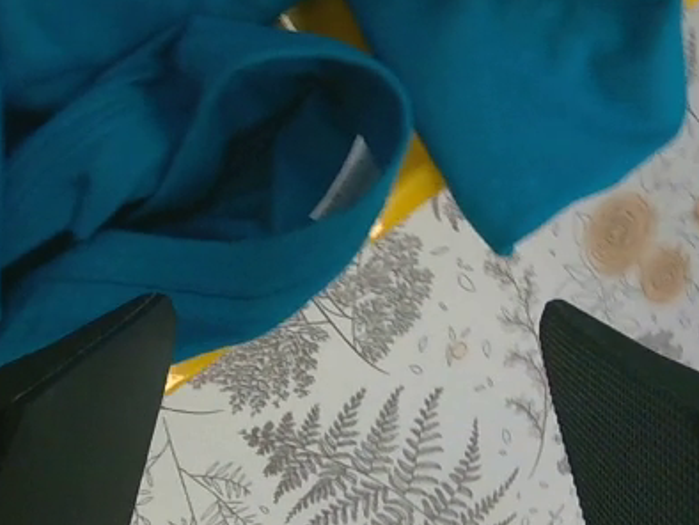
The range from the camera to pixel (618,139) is 0.195 meters.
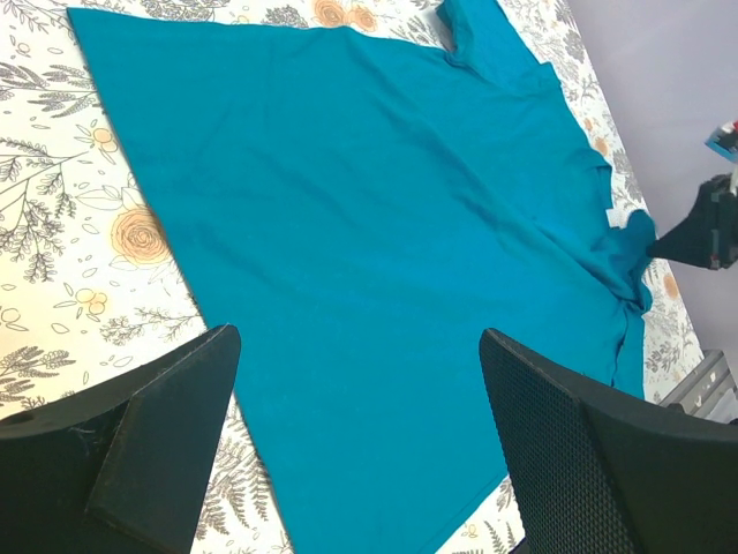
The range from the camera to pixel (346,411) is 0.340 meters.
